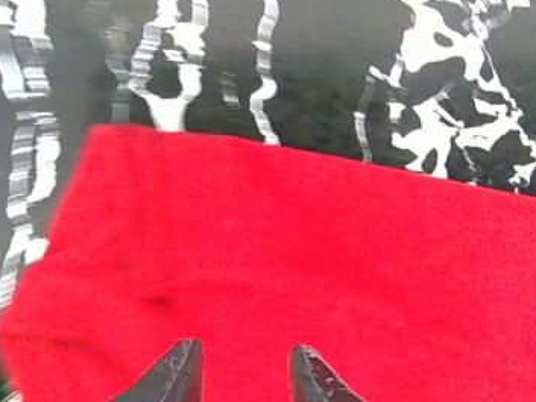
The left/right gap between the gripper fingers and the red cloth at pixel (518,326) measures 9.8 cm right.
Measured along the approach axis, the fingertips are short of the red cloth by 4.5 cm.
